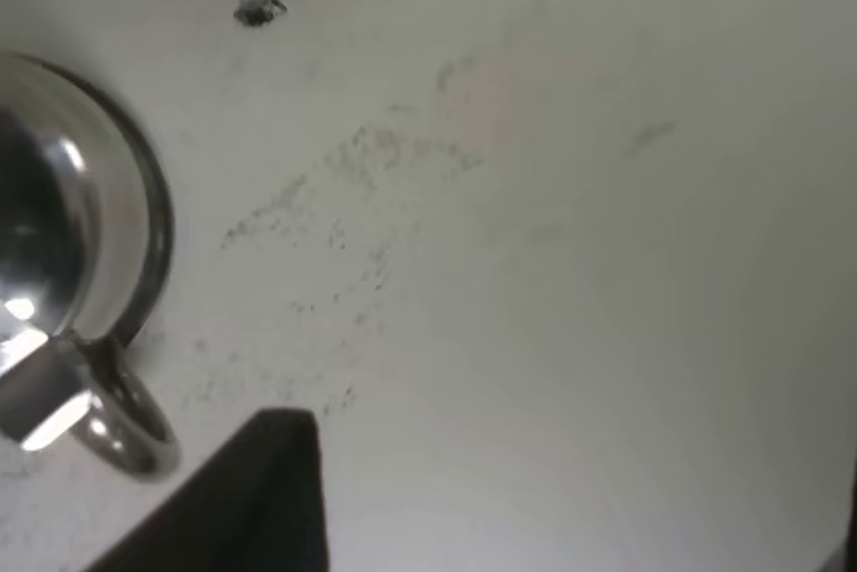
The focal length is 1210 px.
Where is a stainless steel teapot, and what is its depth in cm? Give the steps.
Pixel: (40, 192)
Edge pixels: (45, 64), (45, 445)
Size in pixels = 445 - 64 = 381 px
Actual size ≈ 7.9 cm
Distance = focal length × actual size / size in pixels = 1210 × 7.9 / 381 = 25.1 cm
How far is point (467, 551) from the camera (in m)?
0.350
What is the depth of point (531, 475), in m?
0.357
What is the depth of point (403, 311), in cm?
35.2
